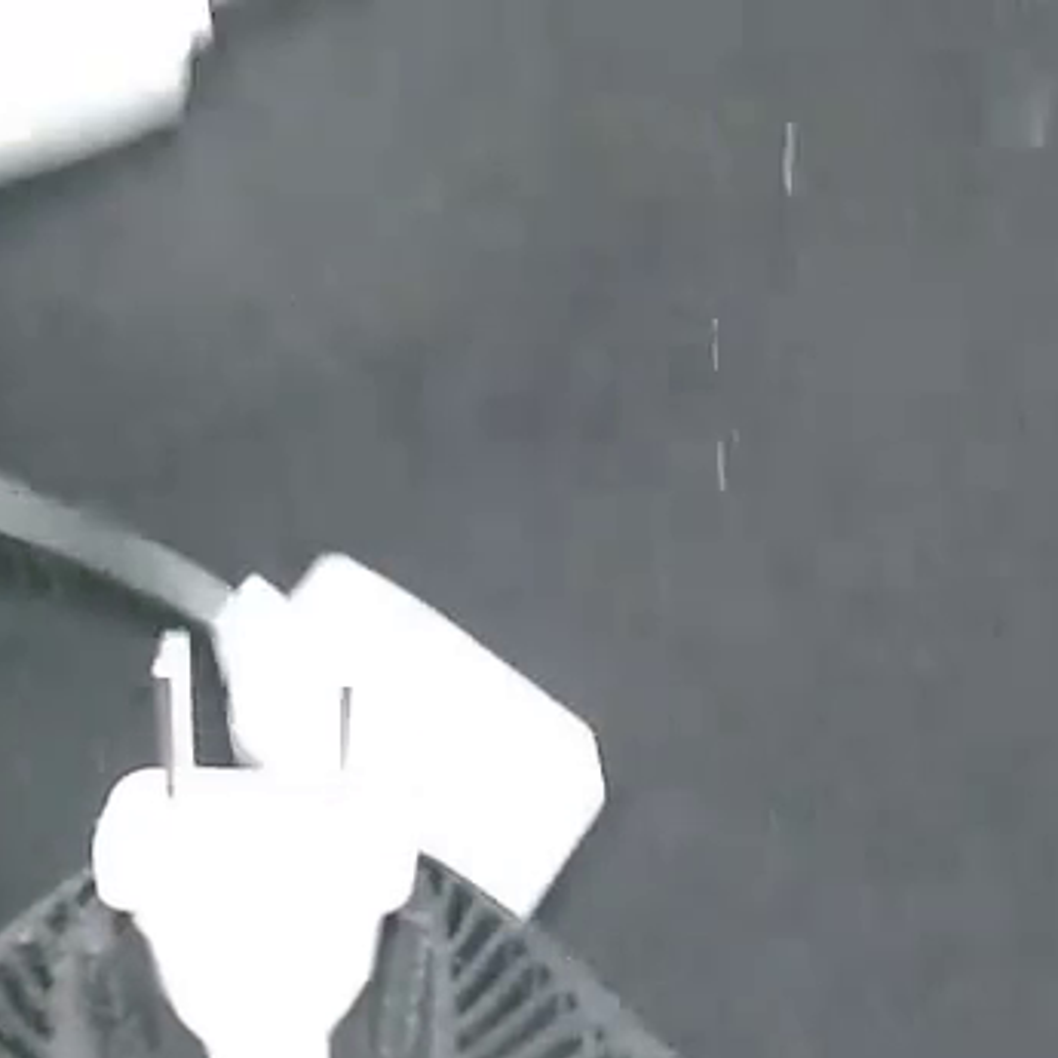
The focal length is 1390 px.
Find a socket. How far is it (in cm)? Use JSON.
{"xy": [452, 752], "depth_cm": 19.8}
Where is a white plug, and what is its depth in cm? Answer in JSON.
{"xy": [259, 952], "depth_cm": 11.7}
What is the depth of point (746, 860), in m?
0.223
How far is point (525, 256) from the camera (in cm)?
24.1
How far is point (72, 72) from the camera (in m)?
0.211
